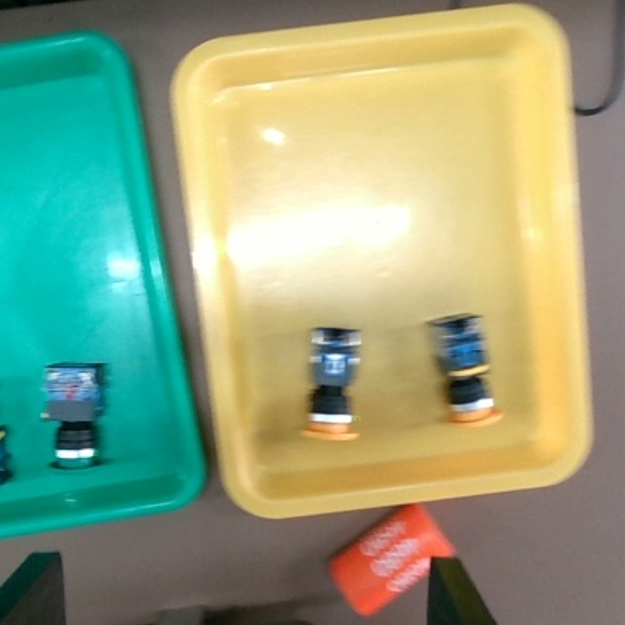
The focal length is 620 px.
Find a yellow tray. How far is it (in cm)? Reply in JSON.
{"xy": [379, 187], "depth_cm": 45.0}
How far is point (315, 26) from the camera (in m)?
0.416
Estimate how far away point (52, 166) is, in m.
0.445
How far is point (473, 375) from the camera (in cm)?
43.2
